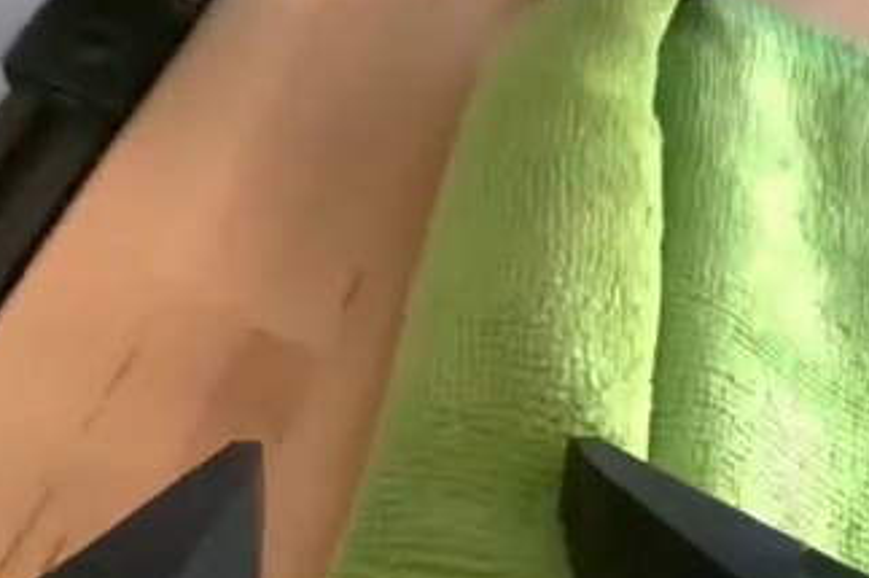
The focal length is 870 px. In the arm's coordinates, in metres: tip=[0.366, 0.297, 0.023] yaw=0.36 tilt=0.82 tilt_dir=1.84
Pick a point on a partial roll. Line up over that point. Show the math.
Partial roll: at (528, 434)
Where the gripper would land: (406, 493)
Error right in the picture: about 0.015 m
Error up in the picture: about 0.006 m
Picture right, in the arm's axes = (cos(yaw), sin(yaw)) = (cos(0.36), sin(0.36)) = (0.936, 0.352)
Picture up, in the arm's axes = (-sin(yaw), cos(yaw)) = (-0.352, 0.936)
Move = error right * picture right + error up * picture up = 0.015 * (0.936, 0.352) + 0.006 * (-0.352, 0.936) = (0.012, 0.011) m
Target = tip + move = (0.366, 0.297) + (0.012, 0.011) = (0.378, 0.308) m
Distance to move = sqrt(0.012^2 + 0.011^2) = 0.016 m
Lined up already (within 0.02 m)? 0.016 < 0.02, so yes
